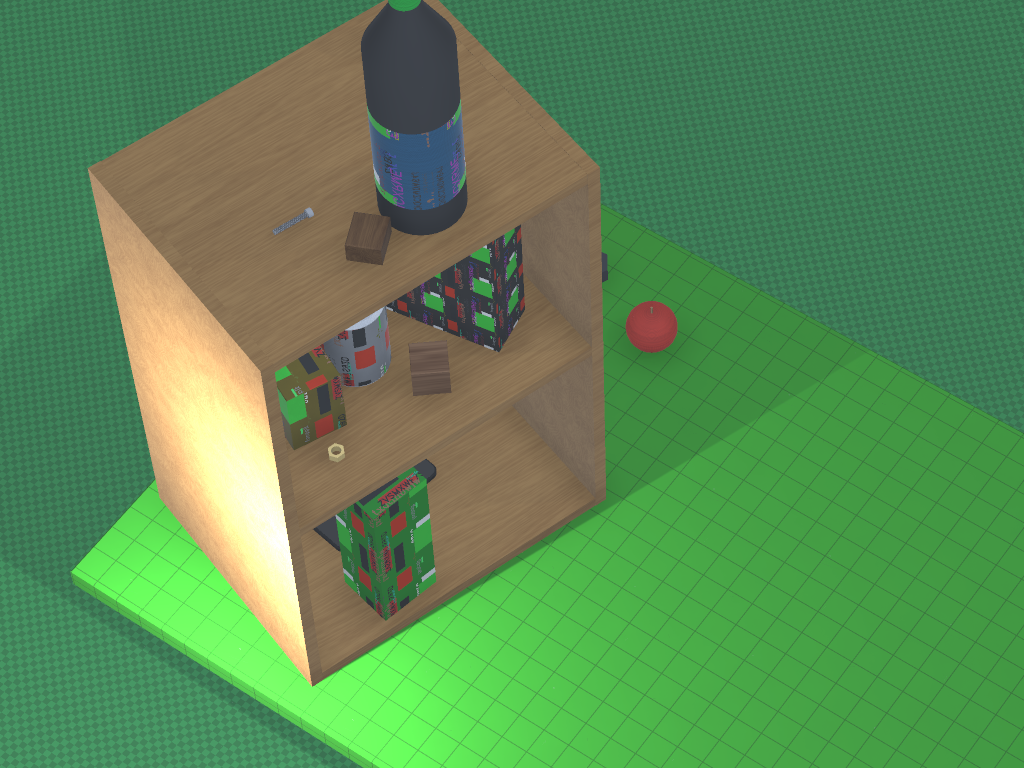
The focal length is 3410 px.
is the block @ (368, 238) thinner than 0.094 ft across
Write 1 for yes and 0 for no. 0
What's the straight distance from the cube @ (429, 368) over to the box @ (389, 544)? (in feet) Around 0.7 ft.
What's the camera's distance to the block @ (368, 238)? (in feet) Approximately 10.7 ft.
